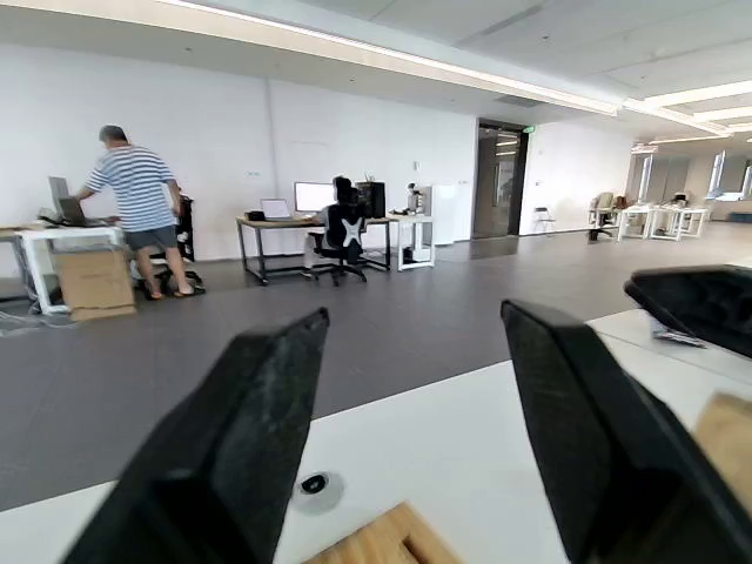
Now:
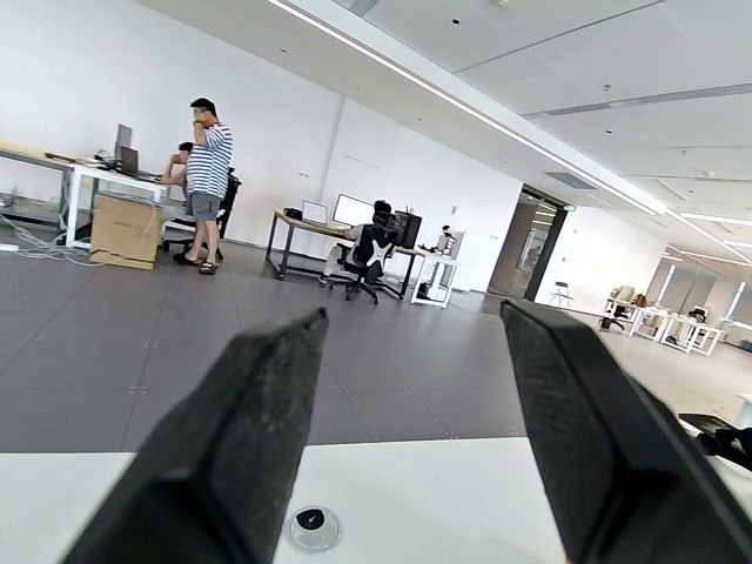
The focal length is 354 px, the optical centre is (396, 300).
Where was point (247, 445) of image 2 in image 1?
on the gripper
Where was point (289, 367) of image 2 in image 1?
on the gripper
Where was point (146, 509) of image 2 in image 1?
on the gripper
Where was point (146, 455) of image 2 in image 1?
on the gripper
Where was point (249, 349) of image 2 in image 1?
on the gripper
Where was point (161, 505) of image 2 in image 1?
on the gripper
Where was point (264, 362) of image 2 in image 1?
on the gripper
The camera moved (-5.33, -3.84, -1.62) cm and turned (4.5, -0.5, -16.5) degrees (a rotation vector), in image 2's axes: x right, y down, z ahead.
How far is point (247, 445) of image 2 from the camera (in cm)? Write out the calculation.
Match in image 1: it moves with the camera, so can't triangulate
Depth ≈ 6.2 cm
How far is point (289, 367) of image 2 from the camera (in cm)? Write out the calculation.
Match in image 1: it moves with the camera, so can't triangulate
Depth ≈ 7.5 cm
